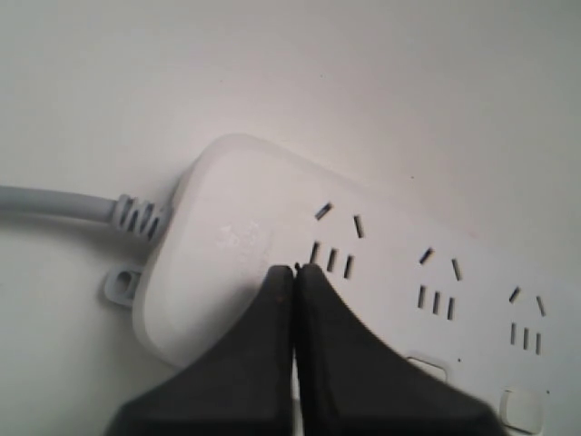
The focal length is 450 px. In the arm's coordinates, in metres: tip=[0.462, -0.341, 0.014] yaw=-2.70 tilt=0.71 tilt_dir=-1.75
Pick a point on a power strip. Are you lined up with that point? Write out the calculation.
Power strip: pixel (491, 326)
Where the gripper would land, going straight down: (237, 309)
Gap right in the image ≈ 0.085 m
Gap up in the image ≈ -0.006 m
Image right, in the arm's axes = (cos(yaw), sin(yaw)) = (cos(-2.70), sin(-2.70)) = (-0.904, -0.427)
Image up, in the arm's axes = (-sin(yaw), cos(yaw)) = (0.427, -0.904)
Move = gap right * image right + gap up * image up = 0.085 * (-0.904, -0.427) + (-0.006) * (0.427, -0.904) = (-0.079, -0.031) m
Goal = tip + move = (0.462, -0.341) + (-0.079, -0.031) = (0.383, -0.372) m
Distance to move = sqrt((-0.079)^2 + (-0.031)^2) = 0.085 m
Lined up (within 0.02 m)? 0.085 >= 0.02, so no
